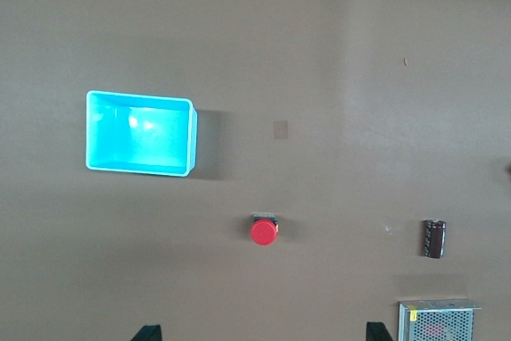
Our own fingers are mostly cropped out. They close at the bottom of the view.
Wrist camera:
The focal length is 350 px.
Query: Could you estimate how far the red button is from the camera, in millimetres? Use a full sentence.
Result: From the lens, the red button is about 519 mm away.
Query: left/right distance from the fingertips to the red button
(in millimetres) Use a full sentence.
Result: Lining my fingers up with the red button takes a sideways move of 27 mm left.
